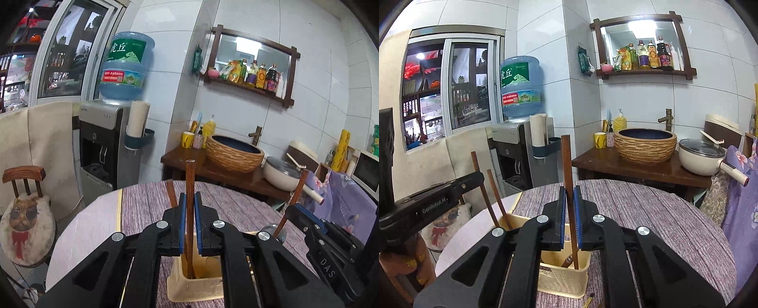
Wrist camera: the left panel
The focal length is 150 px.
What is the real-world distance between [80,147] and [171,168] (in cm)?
57.7

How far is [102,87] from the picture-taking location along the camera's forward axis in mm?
582

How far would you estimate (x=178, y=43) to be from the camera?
636 millimetres

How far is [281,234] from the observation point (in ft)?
0.539

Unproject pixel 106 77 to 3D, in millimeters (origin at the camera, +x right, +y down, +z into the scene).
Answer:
(-414, -406, 545)

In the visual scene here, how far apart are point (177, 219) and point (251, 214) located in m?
0.485

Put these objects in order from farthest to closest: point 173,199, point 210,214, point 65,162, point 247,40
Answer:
point 247,40, point 65,162, point 173,199, point 210,214

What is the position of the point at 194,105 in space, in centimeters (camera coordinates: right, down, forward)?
(3.5, -43.0, 111.1)

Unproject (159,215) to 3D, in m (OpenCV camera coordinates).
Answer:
(-0.086, 0.158, 0.385)

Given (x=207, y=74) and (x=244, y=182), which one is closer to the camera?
(x=244, y=182)

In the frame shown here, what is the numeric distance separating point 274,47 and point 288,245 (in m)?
1.306

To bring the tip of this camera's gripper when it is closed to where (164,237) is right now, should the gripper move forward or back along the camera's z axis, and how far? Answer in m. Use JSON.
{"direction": "back", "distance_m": 0.063}

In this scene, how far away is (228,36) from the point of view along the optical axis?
85.2 cm

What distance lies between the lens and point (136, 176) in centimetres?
92.5

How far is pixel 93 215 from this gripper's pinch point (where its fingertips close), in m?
0.325

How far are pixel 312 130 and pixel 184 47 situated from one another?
1.167m

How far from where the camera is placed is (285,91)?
84.6 centimetres

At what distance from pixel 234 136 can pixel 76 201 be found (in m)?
1.283

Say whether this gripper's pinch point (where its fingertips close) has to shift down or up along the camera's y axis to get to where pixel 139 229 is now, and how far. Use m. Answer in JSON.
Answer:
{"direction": "down", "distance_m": 0.140}

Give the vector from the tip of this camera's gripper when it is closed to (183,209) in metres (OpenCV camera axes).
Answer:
(-0.005, -0.002, -0.039)

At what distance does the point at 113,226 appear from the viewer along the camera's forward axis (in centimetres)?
29.4

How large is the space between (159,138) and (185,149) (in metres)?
0.231

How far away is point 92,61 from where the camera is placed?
574 millimetres

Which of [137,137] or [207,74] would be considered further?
[207,74]

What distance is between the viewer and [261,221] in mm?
439

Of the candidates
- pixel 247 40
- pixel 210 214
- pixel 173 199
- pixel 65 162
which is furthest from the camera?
pixel 247 40

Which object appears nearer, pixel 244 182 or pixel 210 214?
pixel 210 214
